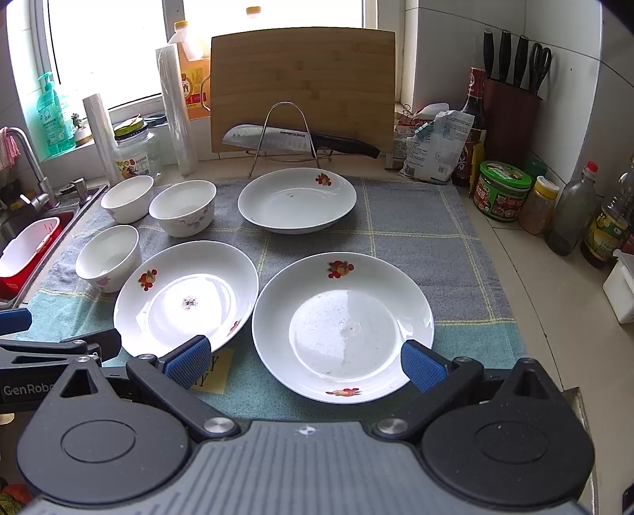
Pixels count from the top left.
**Question:** Calculate the distance from the knife block near <511, 111> to pixel <74, 188>. Round it. Tell me briefly.
**Answer:** Best guess: 41 inches.

**Question:** how far away is the knife block near <511, 111> from the camera in this shot
Round it. Tell me briefly.
**Answer:** The camera is 16 inches from the knife block near <511, 111>.

**Question:** Nearer to camera: pixel <501, 382>, or pixel <486, 136>? Tell me briefly.
**Answer:** Pixel <501, 382>, it seems.

**Question:** Check whether pixel <74, 188> lies at a greater depth than pixel <152, 380>.
**Answer:** yes

**Question:** Order pixel <472, 308> and pixel <457, 50> by distance to the camera: which is closest? Tell me briefly.
**Answer:** Pixel <472, 308> is nearer.

**Question:** Judge whether pixel <362, 210> lies more than 9 inches away from the camera.
**Answer:** yes

